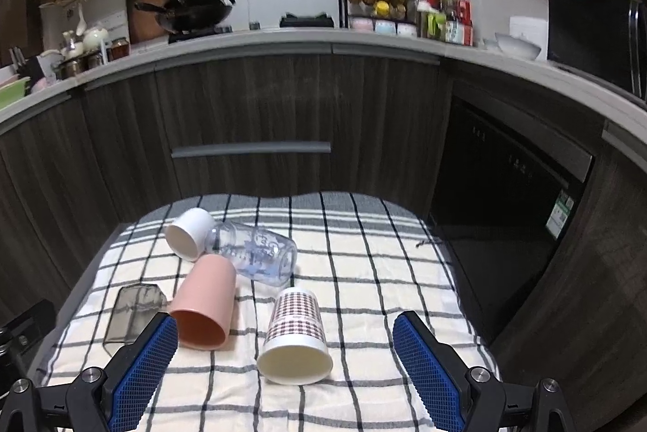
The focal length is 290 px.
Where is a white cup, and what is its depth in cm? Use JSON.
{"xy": [189, 234], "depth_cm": 39.7}
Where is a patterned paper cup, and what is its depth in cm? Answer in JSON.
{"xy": [296, 337], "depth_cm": 24.8}
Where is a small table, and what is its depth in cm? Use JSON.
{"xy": [443, 315], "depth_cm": 32.6}
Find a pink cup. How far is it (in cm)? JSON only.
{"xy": [205, 307], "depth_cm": 28.1}
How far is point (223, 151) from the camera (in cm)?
98.2
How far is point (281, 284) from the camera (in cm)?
37.6
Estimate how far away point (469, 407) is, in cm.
5.6
